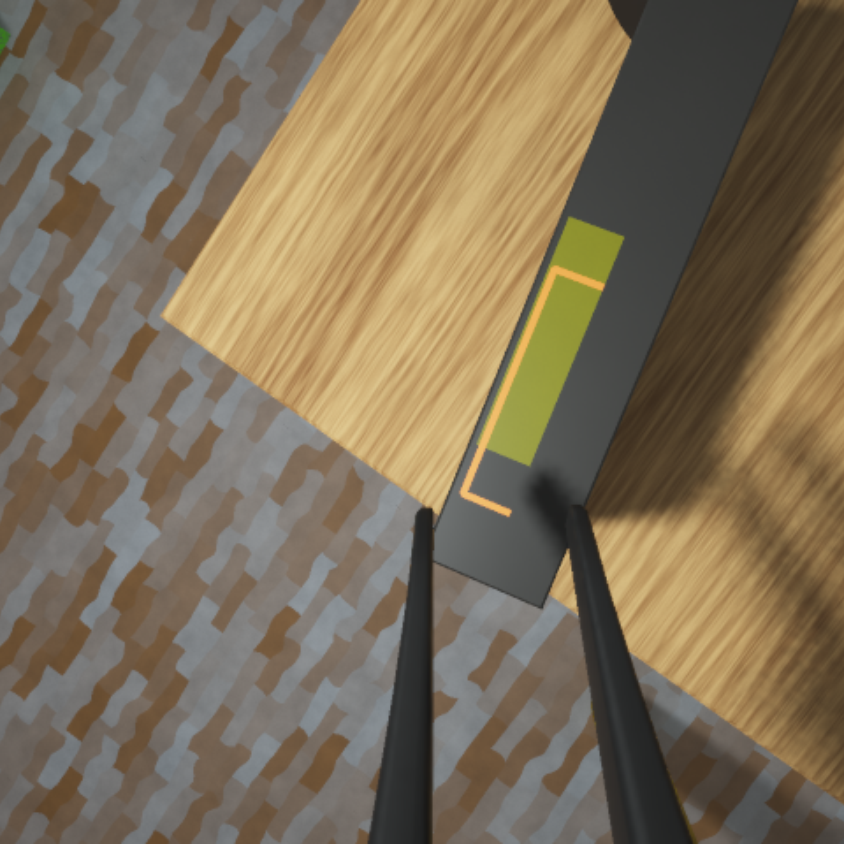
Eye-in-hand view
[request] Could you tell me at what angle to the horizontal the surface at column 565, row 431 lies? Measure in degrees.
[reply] 0°
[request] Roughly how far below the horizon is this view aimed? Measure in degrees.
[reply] 81°
